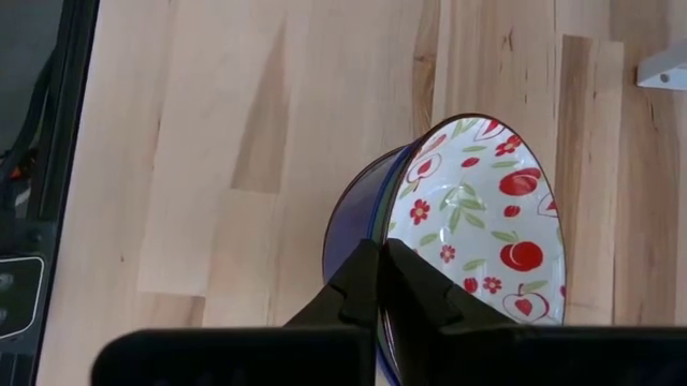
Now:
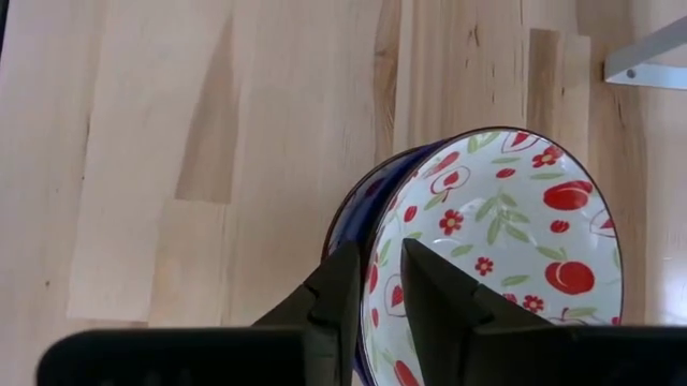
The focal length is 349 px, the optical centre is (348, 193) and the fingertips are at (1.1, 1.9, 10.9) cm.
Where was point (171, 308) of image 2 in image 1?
[225, 287]
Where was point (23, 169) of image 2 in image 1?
[105, 160]
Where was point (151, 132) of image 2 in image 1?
[212, 129]
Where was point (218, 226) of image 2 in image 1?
[268, 214]
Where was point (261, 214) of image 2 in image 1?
[306, 205]
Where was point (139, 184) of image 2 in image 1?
[200, 175]
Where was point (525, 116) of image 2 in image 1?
[556, 117]
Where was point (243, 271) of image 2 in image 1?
[289, 256]
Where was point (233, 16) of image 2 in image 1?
[286, 25]
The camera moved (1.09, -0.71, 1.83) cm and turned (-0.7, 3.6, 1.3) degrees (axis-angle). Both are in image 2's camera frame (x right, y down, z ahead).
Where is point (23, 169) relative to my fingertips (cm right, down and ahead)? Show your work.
Same point in image 1: (105, 160)
Lens distortion: small
Without the rotation = (105, 160) rotated by (0.7, -3.6, -1.3) degrees = (70, 160)
Shift in x = 70 − 23 = 47 px
Pixels from centre = 70 − 348 = -278 px
Depth = (focal length × move right − pixels from centre × move ahead) ÷ shift = (349 × 1.09 − (-278) × 1.83) ÷ 47 = (380.41 − (-508.74)) ÷ 47 = 889.15 ÷ 47 = 18.9 cm
Right of the camera ≈ -17.9 cm
Down from the camera ≈ -1.3 cm
Offset = (right, down, depth) − fingertips = (-17.9, -1.3, 18.9) − (1.1, 1.9, 10.9) = (-19.0, -3.2, 8.0) cm
Would closing now pinch that exact spot? no
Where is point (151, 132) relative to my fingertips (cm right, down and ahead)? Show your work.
Same point in image 1: (212, 129)
Lens distortion: small
Without the rotation = (212, 129) rotated by (0.7, -3.6, -1.3) degrees = (184, 126)
Shift in x = 184 − 151 = 33 px
Pixels from centre = 184 − 348 = -164 px
Depth = (focal length × move right − pixels from centre × move ahead) ÷ shift = (349 × 1.09 − (-164) × 1.83) ÷ 33 = (380.41 − (-300.12)) ÷ 33 = 680.53 ÷ 33 = 20.6 cm
Right of the camera ≈ -11.8 cm
Down from the camera ≈ -3.7 cm
Offset = (right, down, depth) − fingertips = (-11.8, -3.7, 20.6) − (1.1, 1.9, 10.9) = (-12.9, -5.6, 9.7) cm
Would closing now pinch that exact spot? no
